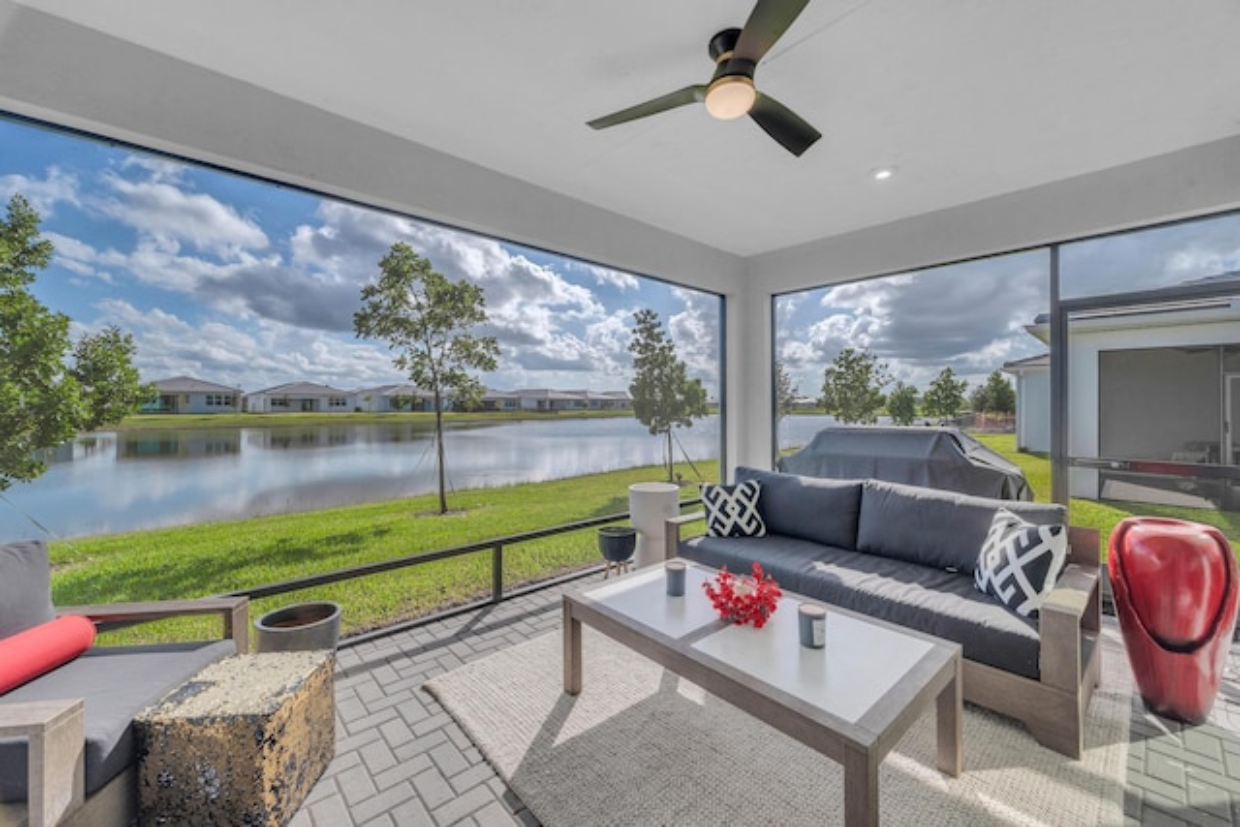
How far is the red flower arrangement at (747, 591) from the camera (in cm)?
215.2
